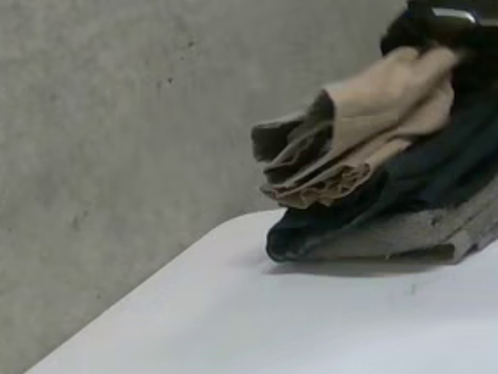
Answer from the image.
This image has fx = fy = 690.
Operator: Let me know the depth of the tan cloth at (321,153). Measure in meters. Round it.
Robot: Around 0.59 m
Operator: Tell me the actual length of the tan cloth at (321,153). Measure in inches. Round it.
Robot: Around 7 in
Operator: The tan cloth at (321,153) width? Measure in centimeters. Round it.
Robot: Around 7 cm
